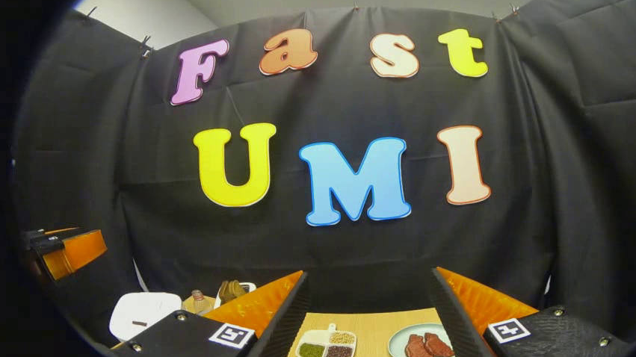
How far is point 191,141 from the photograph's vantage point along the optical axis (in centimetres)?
87.8

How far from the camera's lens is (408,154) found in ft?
2.477

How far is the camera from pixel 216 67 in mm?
876

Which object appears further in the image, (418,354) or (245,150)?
(245,150)

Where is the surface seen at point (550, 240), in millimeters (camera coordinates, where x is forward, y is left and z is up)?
(541, -818, -275)

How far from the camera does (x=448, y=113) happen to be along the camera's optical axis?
73.9 centimetres

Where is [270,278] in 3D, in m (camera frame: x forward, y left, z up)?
(0.816, 0.189, -0.412)

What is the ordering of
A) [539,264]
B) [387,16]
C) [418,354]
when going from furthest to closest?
[387,16], [539,264], [418,354]

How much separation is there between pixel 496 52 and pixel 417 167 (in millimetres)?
743

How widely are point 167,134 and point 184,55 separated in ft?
1.452

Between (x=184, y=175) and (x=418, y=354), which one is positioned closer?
(x=418, y=354)

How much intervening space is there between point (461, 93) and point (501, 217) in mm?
555

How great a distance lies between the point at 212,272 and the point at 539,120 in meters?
1.474

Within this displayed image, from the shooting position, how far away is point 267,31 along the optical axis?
0.853 metres

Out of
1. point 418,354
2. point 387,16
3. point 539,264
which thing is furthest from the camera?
point 387,16

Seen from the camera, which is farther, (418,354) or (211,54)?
(211,54)

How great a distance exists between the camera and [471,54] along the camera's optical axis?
732 mm

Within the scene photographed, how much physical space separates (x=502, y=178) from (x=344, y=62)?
0.768 meters

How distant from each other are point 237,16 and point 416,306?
2.756m

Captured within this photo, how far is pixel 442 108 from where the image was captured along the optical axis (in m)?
0.742

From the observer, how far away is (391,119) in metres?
0.765

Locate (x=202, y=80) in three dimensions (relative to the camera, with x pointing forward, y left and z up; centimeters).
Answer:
(88.9, 52.9, 46.8)

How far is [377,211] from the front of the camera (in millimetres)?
763
